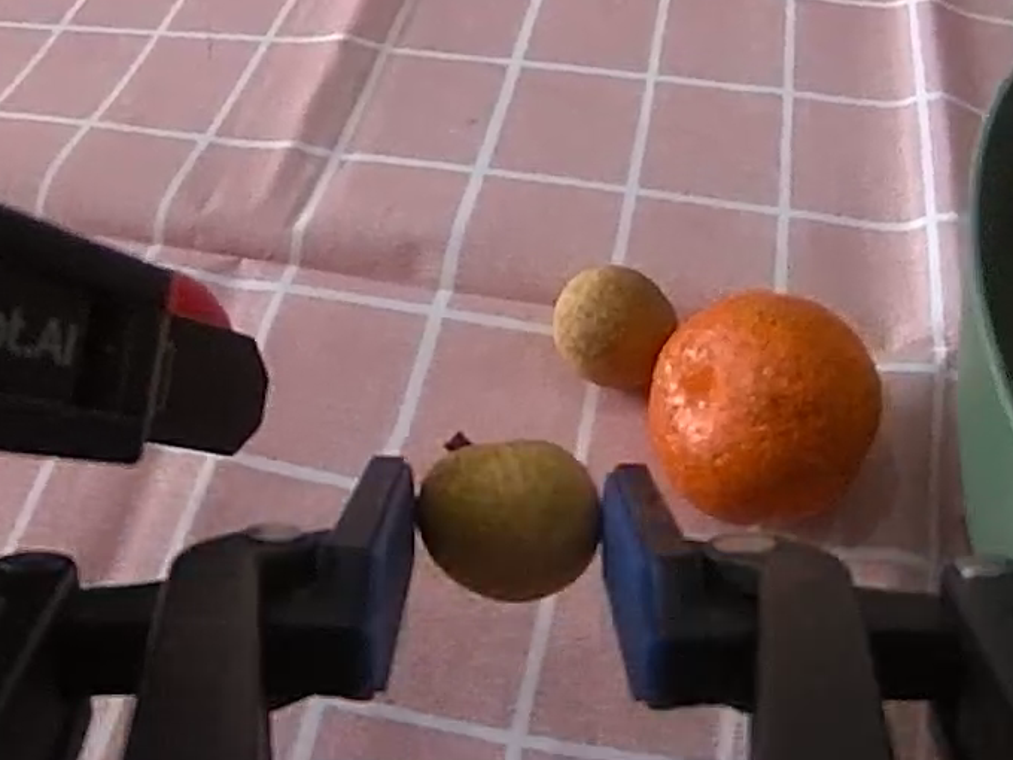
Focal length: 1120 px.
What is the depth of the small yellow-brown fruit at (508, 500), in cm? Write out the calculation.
Physical size ≈ 1.9 cm
Edges: (508, 441), (508, 602)
Apparent size = 602 - 441 = 161 px
Distance from the camera = focal length × physical size / apparent size = 1120 × 1.9 / 161 = 13.2 cm
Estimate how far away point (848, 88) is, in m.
0.301
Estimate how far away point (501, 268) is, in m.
0.263
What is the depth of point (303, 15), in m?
0.334
